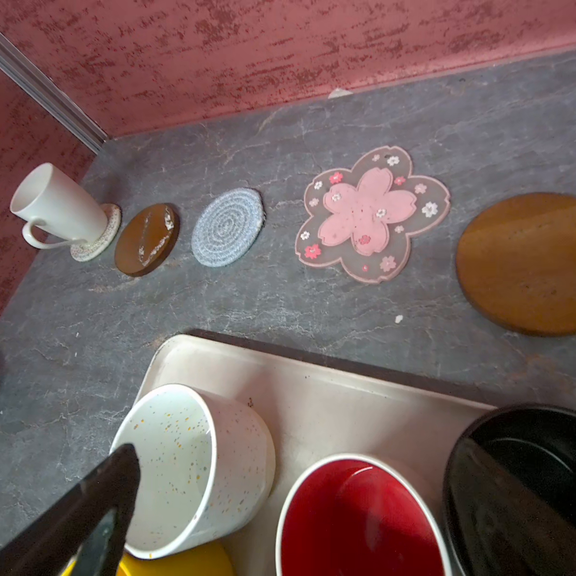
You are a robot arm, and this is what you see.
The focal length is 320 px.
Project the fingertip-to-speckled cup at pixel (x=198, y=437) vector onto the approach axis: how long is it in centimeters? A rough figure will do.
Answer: 14 cm
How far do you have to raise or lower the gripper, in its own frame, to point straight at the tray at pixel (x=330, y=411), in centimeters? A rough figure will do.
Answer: Down: 12 cm
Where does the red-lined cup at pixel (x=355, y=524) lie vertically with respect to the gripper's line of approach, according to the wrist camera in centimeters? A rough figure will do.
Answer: Down: 15 cm
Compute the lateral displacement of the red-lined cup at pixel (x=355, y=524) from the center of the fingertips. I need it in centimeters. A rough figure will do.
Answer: Right: 4 cm
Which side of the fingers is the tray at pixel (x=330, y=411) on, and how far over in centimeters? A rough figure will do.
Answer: Right: 3 cm
